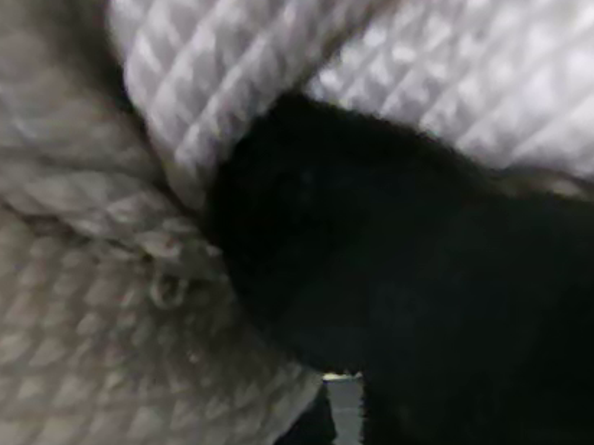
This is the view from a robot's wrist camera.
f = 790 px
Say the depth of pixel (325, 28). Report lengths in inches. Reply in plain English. From the lens, pixel (325, 28) is about 2.9 inches away.
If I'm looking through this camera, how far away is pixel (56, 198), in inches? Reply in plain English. From the look of it, pixel (56, 198) is 3.0 inches from the camera.
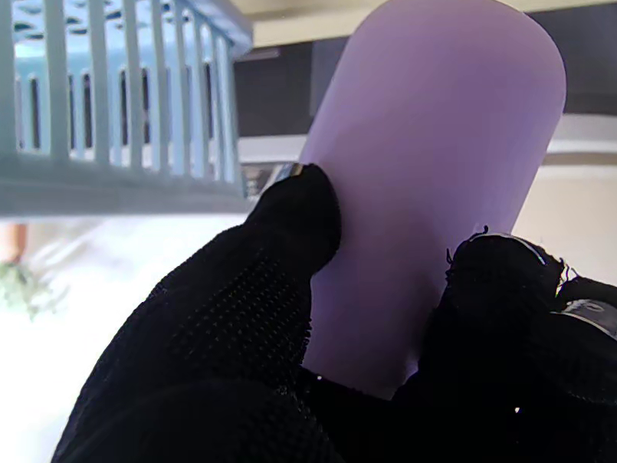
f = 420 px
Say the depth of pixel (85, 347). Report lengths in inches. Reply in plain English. From the lens, pixel (85, 347) is about 26.5 inches away.
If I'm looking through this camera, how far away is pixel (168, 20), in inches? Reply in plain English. From the look of it, pixel (168, 20) is 9.7 inches from the camera.
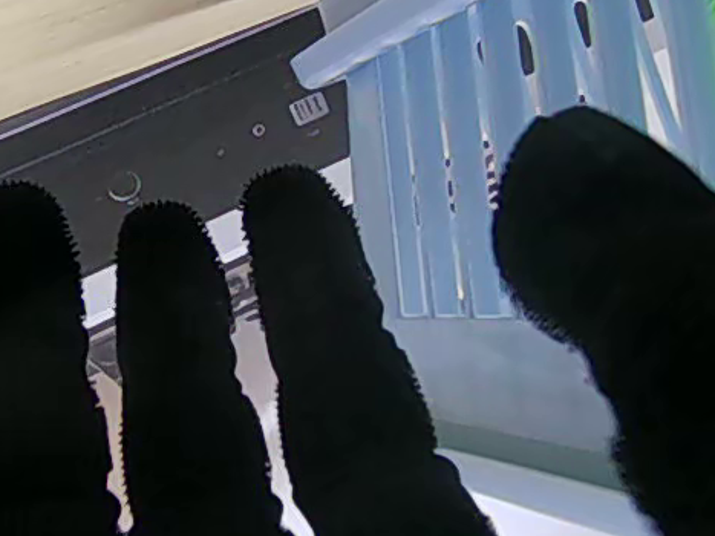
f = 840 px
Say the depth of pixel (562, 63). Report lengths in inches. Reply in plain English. From the lens, pixel (562, 63) is about 8.9 inches away.
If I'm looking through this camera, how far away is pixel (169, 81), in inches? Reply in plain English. From the look of it, pixel (169, 81) is 21.3 inches from the camera.
